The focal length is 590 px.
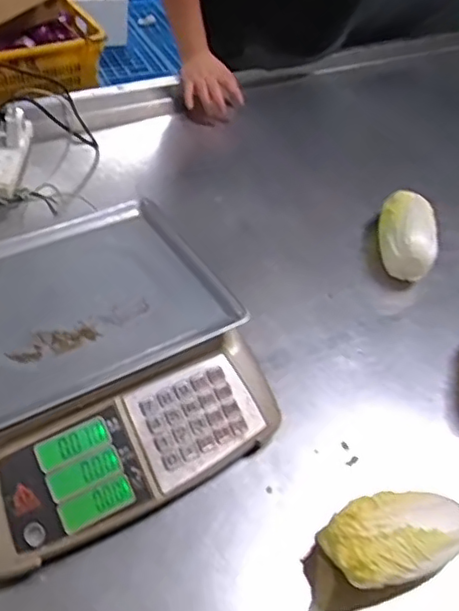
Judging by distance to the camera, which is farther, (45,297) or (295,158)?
(295,158)

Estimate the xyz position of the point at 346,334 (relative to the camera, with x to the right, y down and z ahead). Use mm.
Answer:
(153, 37, 815)

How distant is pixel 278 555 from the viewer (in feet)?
1.991

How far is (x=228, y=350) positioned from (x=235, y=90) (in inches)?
25.68

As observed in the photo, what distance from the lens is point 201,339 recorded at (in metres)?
0.646

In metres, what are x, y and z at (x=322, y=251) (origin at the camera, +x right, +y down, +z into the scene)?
(0.143, -0.087, 0.945)

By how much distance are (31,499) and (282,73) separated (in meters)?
1.006

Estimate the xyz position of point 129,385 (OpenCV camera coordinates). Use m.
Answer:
(-0.106, 0.083, 0.612)

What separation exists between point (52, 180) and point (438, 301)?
2.209 ft

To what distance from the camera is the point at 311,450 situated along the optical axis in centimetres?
69.3

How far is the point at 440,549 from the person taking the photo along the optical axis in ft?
1.937

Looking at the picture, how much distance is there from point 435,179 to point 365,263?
262 mm

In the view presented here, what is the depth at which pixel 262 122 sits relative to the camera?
1183 millimetres

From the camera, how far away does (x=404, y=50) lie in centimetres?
136.8

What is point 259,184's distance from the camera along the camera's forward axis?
103.0cm

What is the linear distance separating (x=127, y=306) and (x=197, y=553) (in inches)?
10.34

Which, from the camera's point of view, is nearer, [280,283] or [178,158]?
[280,283]

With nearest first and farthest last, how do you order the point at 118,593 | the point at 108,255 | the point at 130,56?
the point at 118,593
the point at 108,255
the point at 130,56

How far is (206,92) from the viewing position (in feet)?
3.618

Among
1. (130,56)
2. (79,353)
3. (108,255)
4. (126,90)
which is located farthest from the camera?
(130,56)

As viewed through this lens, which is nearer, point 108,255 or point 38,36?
point 108,255

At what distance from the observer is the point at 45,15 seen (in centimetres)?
182.0

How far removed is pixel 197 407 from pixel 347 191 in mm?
604
